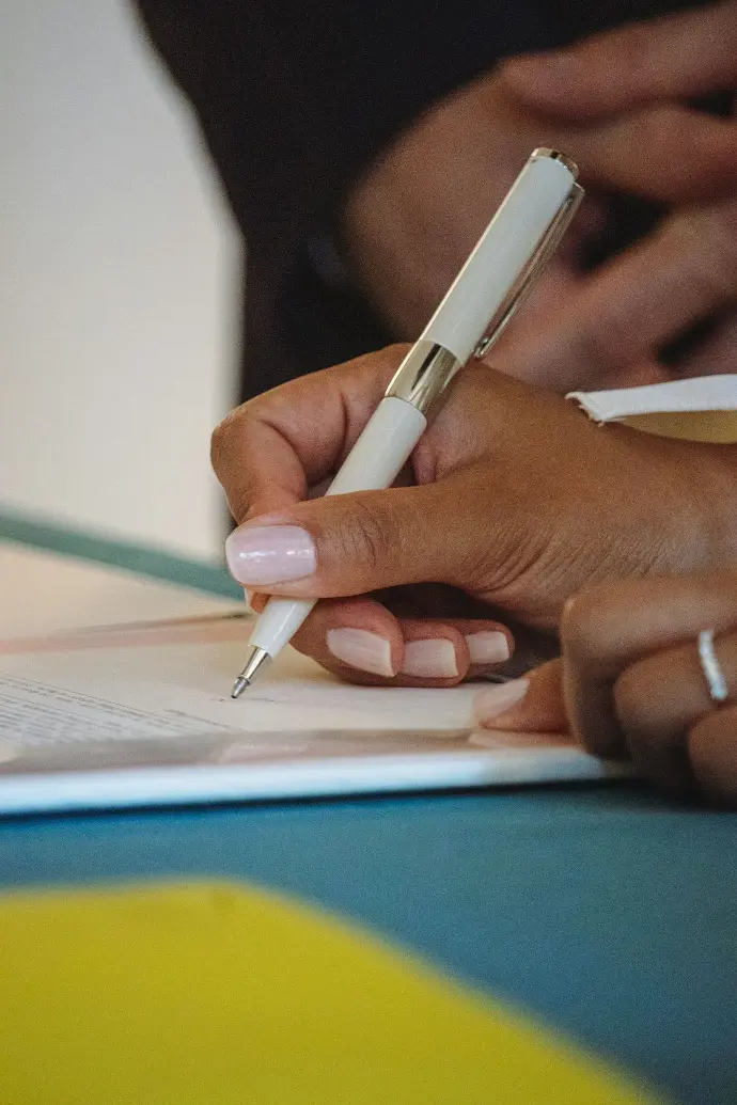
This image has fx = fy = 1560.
From the image, estimate how long the pen barrel at (353, 476) really is. I need it in centimeters. Roughly is fine. Format: JSON

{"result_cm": 6}

Teleop here, how wide is the pen barrel at (353, 476) so I can set the jaws in centimeters? Roughly is fine. Format: JSON

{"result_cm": 1}

Figure out the length of the white pen at (444, 357). I need it in centimeters. Roughly is fine. Format: JSON

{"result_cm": 14}

I'm about to grab the white pen at (444, 357). How wide is it in centimeters? Roughly is fine. Format: JSON

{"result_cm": 1}

